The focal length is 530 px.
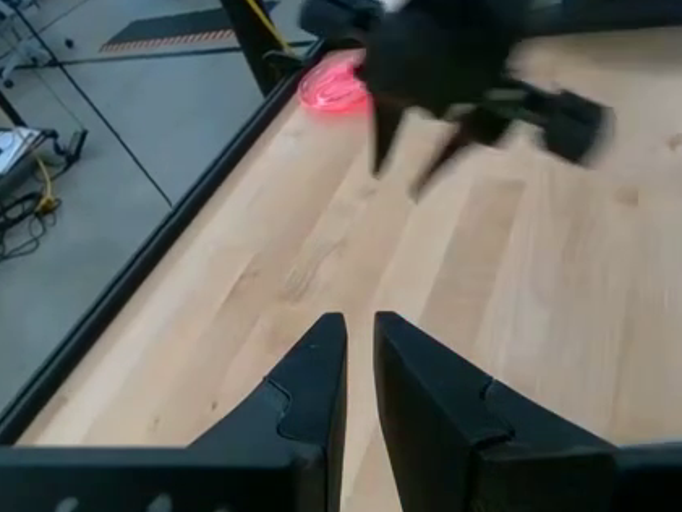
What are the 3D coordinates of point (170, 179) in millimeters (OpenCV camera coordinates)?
(-786, -354, 2363)

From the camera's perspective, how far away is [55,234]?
2.360 meters

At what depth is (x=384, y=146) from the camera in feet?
1.094

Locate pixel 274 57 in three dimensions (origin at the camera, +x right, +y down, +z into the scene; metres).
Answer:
(-0.103, -0.303, 0.790)

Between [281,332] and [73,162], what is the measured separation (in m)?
2.791

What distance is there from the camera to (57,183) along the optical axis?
2.682 m

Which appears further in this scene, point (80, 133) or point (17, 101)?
point (17, 101)

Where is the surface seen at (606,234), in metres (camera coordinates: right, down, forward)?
(0.219, -0.018, 0.449)

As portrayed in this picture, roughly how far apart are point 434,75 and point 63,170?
9.687 feet

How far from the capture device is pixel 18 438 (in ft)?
1.482

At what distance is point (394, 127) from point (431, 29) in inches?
2.43

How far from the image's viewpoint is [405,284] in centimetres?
46.5

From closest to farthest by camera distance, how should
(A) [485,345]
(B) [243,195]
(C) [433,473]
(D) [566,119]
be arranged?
(C) [433,473] → (D) [566,119] → (A) [485,345] → (B) [243,195]

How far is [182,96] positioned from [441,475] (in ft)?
10.353

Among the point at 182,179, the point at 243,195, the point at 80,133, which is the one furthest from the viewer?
the point at 80,133

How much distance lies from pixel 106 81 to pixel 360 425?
3671 mm

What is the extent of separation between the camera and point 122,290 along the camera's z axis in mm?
542

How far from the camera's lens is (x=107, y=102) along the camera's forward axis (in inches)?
124.13

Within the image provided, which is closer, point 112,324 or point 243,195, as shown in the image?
point 112,324

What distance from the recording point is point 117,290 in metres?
0.538

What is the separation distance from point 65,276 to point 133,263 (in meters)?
1.813

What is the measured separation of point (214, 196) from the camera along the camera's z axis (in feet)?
2.077

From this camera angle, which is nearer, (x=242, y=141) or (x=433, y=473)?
(x=433, y=473)
